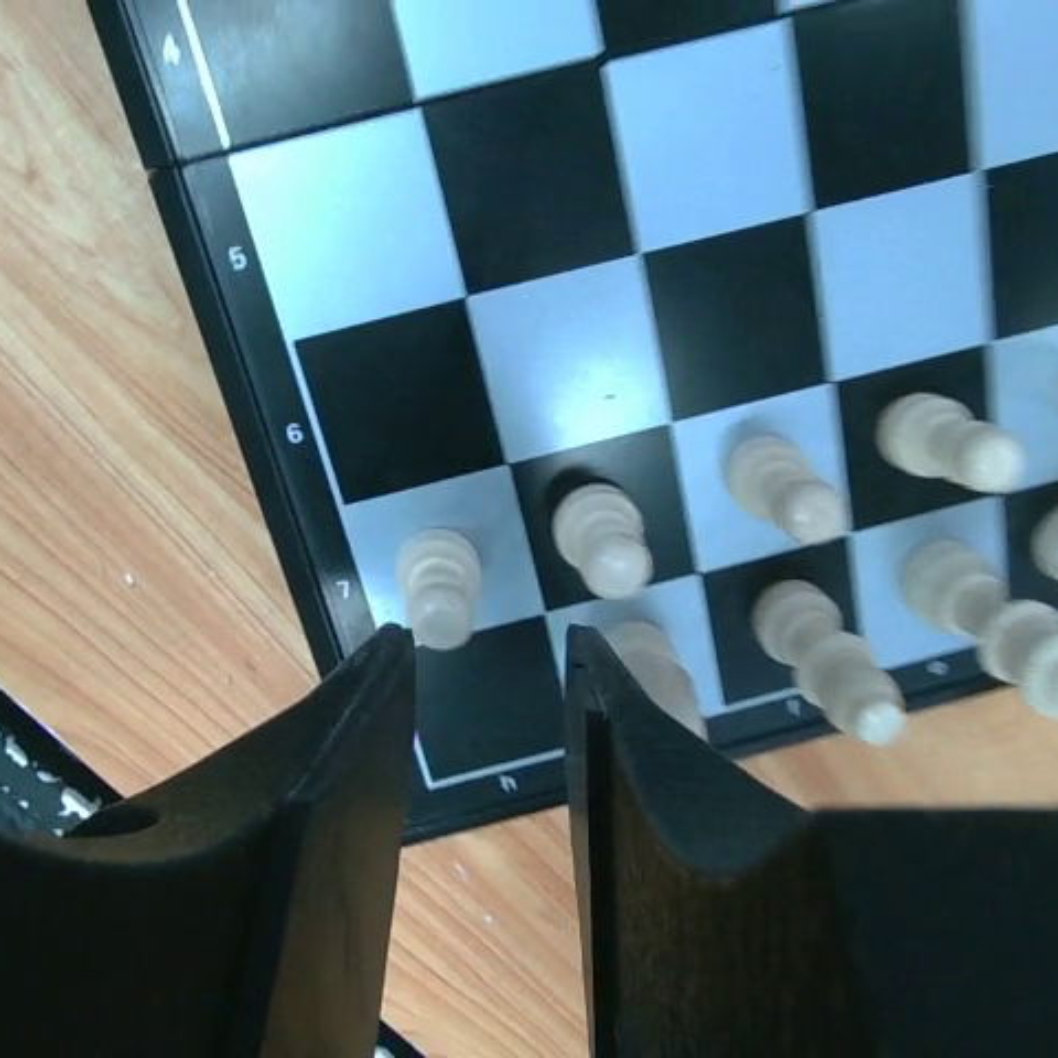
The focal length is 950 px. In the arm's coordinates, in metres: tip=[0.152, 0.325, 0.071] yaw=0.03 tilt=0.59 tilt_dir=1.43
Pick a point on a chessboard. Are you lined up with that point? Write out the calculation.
Chessboard: at (596, 236)
Going straight down, the gripper lands at: (477, 585)
Gap right in the image ≈ 0.022 m
Gap up in the image ≈ 0.062 m
Image right, in the arm's axes = (cos(yaw), sin(yaw)) = (cos(0.03), sin(0.03)) = (1.000, 0.030)
Image up, in the arm's axes = (-sin(yaw), cos(yaw)) = (-0.030, 1.000)
Move = gap right × image right + gap up × image up = 0.022 × (1.000, 0.030) + 0.062 × (-0.030, 1.000) = (0.020, 0.063) m
Target = tip + move = (0.152, 0.325) + (0.020, 0.063) = (0.172, 0.388) m
Length of the move = √(0.020² + 0.063²) = 0.066 m
Lined up (within 0.02 m)? 0.066 ≥ 0.02, so no
